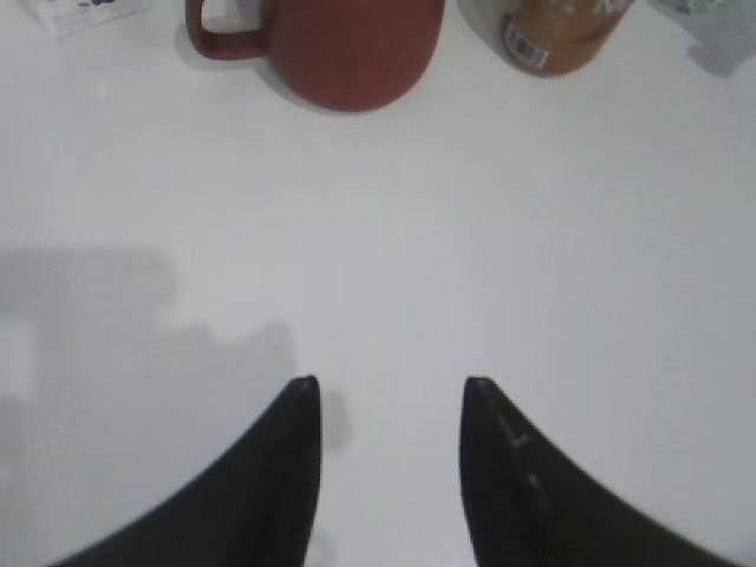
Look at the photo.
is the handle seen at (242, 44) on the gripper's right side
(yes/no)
No
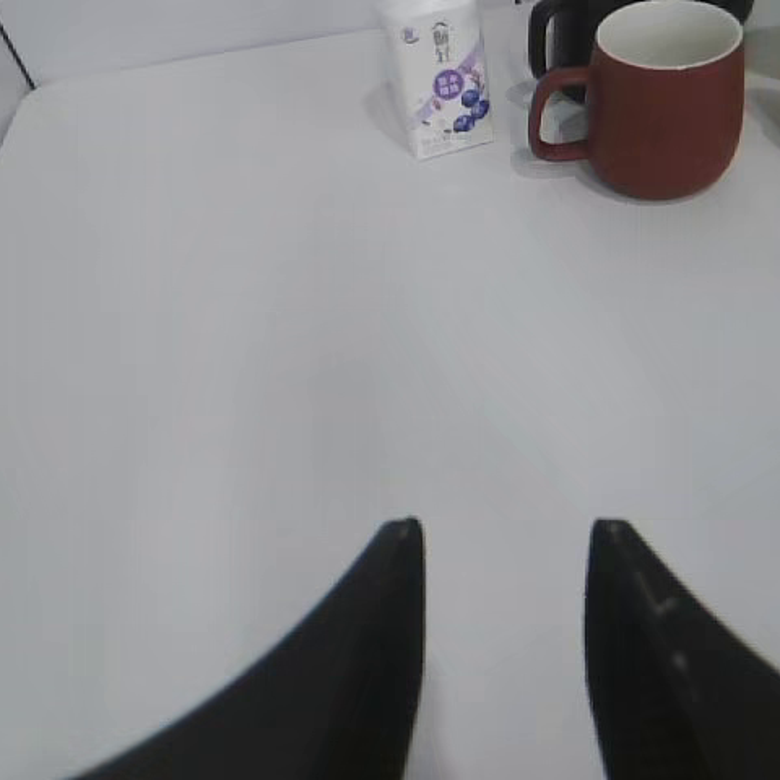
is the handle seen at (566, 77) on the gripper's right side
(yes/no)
Yes
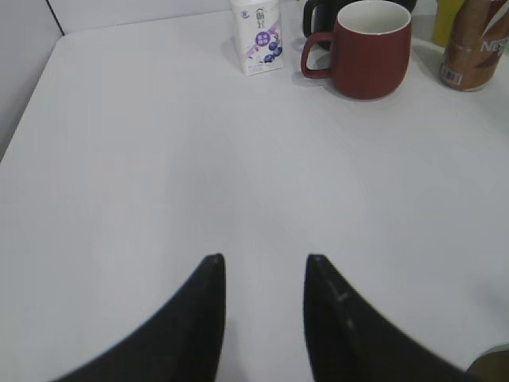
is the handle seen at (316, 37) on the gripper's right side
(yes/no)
Yes
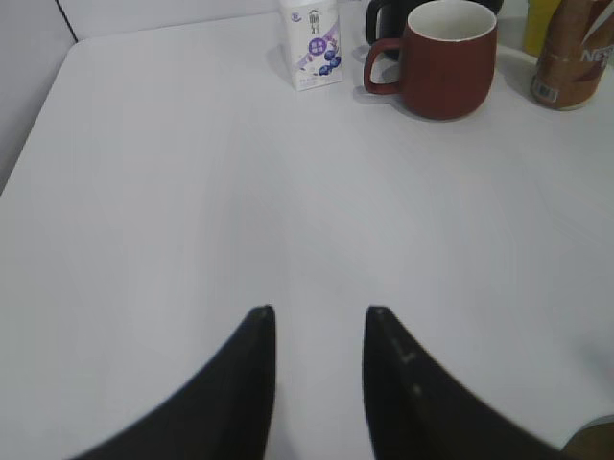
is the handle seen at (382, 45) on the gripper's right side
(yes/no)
Yes
